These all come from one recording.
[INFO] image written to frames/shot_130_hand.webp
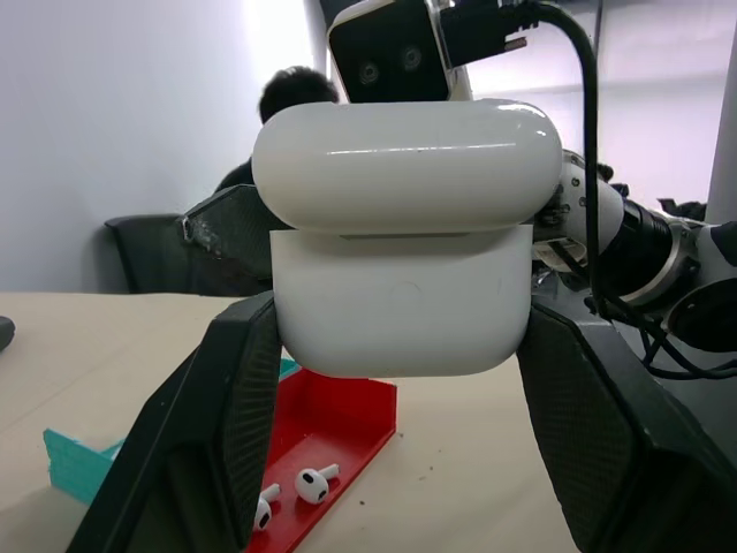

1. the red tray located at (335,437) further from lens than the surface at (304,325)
Yes.
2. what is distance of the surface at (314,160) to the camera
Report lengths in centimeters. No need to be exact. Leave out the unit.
7
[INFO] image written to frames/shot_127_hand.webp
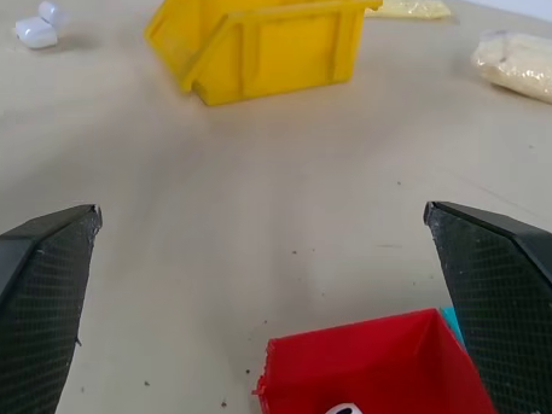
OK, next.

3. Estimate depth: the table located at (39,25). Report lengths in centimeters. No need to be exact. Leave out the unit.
48
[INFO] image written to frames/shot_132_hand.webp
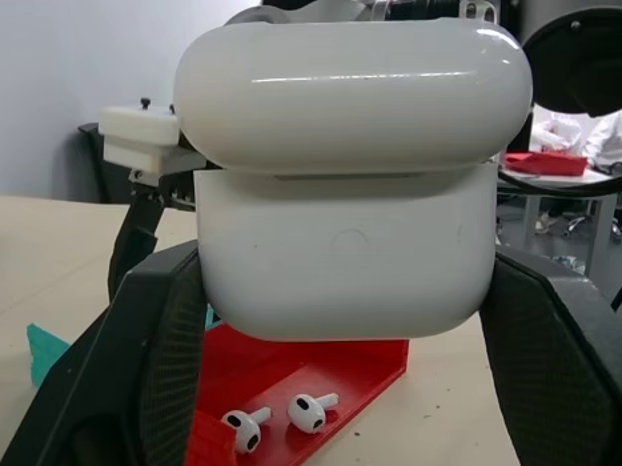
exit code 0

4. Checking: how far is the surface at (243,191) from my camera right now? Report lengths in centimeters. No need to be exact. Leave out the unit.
9
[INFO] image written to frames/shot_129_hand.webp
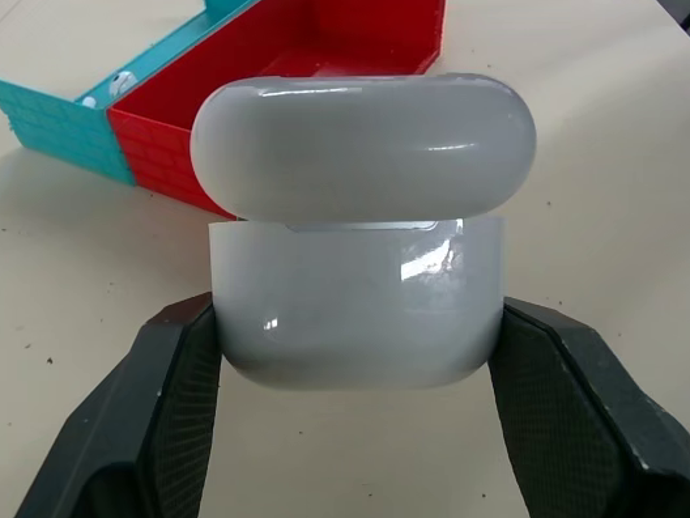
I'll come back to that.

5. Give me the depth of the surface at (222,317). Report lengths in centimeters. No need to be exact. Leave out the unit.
9
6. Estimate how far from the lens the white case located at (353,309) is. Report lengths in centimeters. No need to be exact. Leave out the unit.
8
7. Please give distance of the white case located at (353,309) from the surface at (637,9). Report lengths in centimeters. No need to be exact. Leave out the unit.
36
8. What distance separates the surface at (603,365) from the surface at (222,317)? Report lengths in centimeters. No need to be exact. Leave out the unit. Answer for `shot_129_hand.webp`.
6
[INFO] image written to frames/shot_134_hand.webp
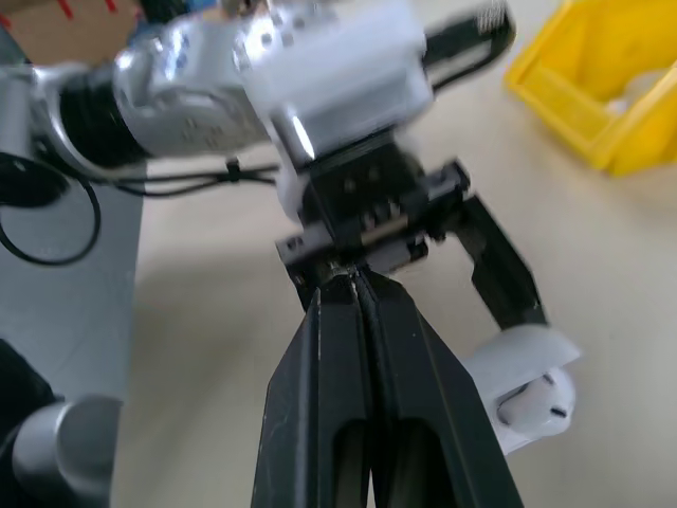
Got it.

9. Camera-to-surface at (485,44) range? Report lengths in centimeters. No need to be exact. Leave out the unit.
14
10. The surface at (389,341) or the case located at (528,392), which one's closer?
surface at (389,341)
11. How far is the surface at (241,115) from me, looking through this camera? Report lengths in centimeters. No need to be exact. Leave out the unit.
21
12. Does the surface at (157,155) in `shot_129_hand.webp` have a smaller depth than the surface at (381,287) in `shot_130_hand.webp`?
No.
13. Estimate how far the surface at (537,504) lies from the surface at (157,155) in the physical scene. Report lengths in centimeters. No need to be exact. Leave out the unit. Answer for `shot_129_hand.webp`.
18
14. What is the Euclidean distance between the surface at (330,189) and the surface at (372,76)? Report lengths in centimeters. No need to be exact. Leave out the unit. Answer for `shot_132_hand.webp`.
2
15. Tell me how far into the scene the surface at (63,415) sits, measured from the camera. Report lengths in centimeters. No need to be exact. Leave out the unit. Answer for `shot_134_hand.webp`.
32
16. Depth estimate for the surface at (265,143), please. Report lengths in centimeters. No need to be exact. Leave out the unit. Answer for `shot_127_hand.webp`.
36
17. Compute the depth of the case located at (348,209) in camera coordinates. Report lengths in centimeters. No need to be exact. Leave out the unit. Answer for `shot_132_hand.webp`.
8
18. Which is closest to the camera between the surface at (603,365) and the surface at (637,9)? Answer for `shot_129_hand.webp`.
surface at (603,365)
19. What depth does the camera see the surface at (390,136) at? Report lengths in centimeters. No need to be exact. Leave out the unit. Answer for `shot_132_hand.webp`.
7
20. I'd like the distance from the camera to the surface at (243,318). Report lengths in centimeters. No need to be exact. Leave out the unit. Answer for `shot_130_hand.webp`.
8
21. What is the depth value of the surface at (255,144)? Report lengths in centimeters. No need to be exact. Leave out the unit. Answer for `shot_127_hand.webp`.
36
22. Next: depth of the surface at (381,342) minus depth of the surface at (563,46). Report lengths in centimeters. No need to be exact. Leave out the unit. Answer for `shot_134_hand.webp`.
-25
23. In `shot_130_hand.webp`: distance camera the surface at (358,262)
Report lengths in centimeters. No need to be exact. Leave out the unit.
9
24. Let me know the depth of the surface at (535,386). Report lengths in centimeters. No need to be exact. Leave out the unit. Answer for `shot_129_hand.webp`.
8
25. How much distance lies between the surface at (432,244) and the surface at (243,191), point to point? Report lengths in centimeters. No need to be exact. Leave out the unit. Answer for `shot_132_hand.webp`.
3
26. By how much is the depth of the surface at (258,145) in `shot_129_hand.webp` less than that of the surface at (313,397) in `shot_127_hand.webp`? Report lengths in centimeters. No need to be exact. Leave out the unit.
13
